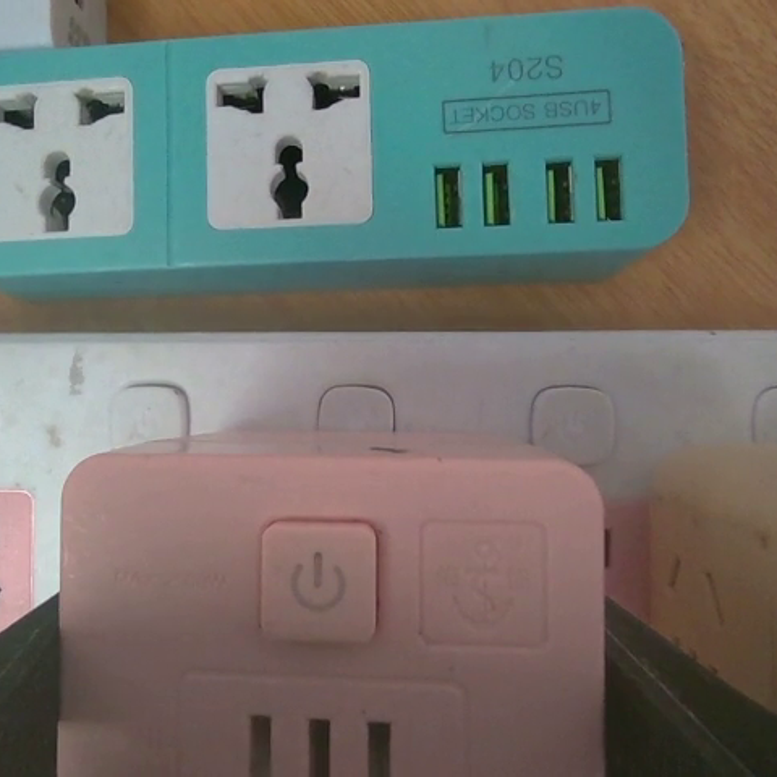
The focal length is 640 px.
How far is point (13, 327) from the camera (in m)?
0.163
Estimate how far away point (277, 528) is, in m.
0.068
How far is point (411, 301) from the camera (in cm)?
15.5
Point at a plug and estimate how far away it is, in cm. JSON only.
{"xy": [318, 534], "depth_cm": 6.7}
